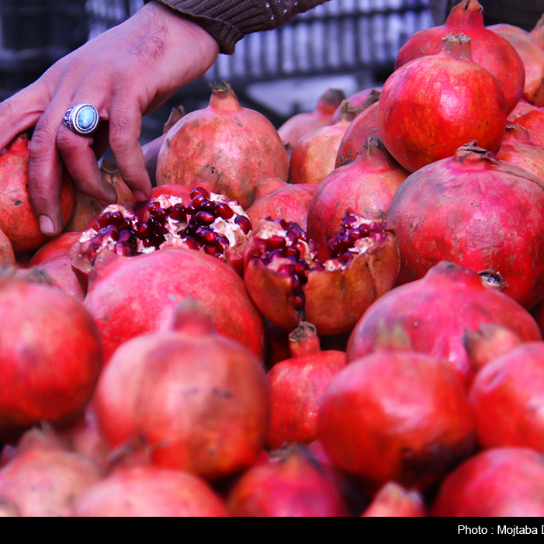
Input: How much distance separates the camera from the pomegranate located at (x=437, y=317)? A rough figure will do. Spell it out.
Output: Fifty-six centimetres.
